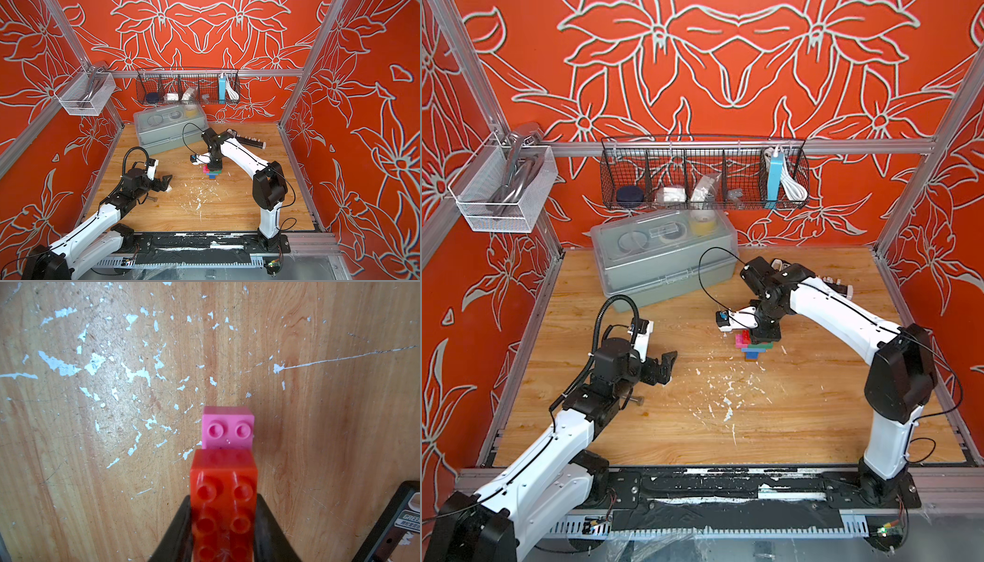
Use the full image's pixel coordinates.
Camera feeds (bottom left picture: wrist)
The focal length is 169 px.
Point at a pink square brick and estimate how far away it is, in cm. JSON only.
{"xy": [227, 428], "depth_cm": 9.2}
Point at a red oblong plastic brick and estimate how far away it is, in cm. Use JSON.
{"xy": [223, 469], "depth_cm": 7.6}
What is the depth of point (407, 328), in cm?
19.8
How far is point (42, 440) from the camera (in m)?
0.189
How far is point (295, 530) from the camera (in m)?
0.259
